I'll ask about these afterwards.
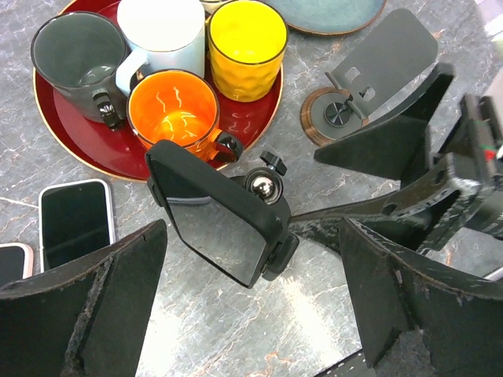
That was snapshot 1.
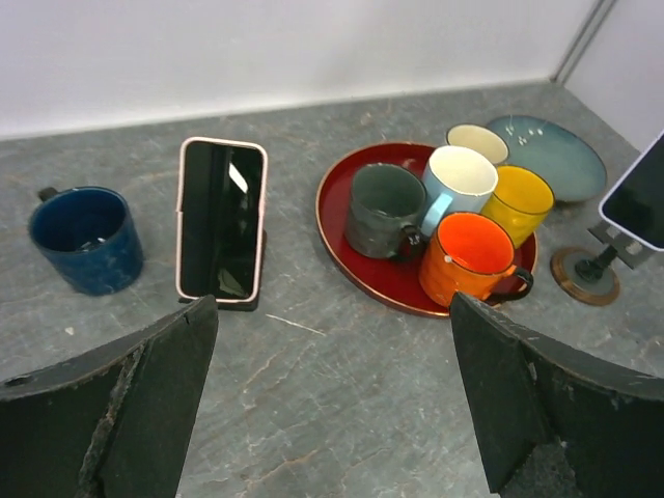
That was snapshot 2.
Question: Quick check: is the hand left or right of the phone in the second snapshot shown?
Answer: Right

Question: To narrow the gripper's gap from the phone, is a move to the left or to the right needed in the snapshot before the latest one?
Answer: Left

